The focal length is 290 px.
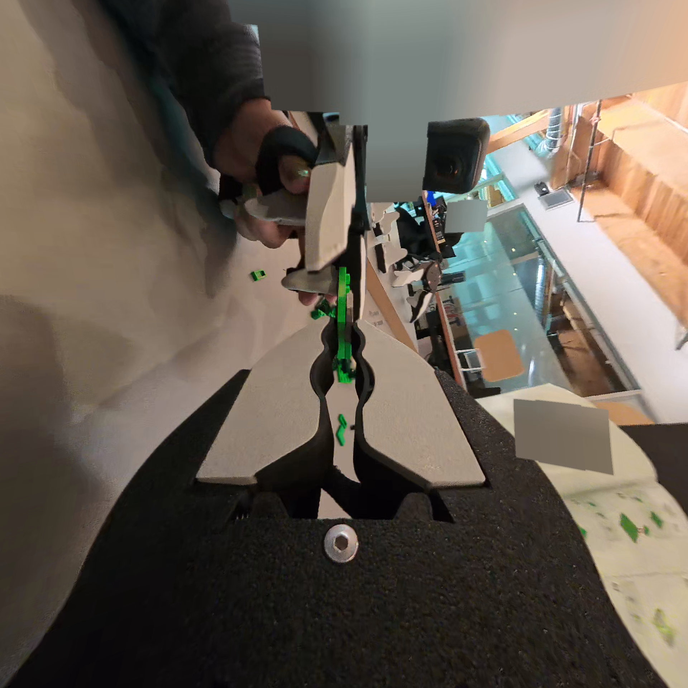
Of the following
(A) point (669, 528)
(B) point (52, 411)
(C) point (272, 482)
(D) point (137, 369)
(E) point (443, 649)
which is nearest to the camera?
(E) point (443, 649)

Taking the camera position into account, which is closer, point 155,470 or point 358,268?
point 155,470

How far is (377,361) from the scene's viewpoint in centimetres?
9.9

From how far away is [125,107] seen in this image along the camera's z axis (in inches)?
6.74

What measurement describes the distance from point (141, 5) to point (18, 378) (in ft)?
0.742

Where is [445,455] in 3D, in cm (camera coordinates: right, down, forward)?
(2.4, 2.6, 6.8)

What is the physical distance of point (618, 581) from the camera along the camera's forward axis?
1.085 feet

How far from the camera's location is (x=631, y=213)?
411.0 centimetres

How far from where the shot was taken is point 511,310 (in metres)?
4.462

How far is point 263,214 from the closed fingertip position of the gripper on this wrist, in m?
0.070

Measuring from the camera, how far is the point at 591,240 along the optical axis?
4262 millimetres

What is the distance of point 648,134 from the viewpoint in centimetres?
322.2

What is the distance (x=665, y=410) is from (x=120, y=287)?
4479 mm

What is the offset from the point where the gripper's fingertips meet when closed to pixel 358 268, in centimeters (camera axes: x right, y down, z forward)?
(0.9, -4.1, 4.9)

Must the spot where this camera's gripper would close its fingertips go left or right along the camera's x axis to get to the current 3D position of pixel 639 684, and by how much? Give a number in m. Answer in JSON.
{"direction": "right", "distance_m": 0.040}

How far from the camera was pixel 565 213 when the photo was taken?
471.3 centimetres

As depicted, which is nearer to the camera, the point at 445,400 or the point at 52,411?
the point at 445,400

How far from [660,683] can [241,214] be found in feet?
0.809

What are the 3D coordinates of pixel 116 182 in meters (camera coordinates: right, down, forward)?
(-0.122, -0.086, 0.154)

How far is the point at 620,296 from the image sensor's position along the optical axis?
369.0cm

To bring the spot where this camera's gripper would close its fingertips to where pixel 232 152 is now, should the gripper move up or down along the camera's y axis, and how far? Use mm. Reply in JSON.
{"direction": "up", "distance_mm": 124}

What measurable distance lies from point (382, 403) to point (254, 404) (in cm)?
3.6

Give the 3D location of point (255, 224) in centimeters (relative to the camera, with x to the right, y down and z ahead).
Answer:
(-6.0, -8.2, 19.8)

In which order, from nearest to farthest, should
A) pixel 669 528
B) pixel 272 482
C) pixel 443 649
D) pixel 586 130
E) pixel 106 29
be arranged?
pixel 443 649 → pixel 272 482 → pixel 106 29 → pixel 669 528 → pixel 586 130

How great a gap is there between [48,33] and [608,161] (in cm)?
642.4

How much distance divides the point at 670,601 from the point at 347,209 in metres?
0.543
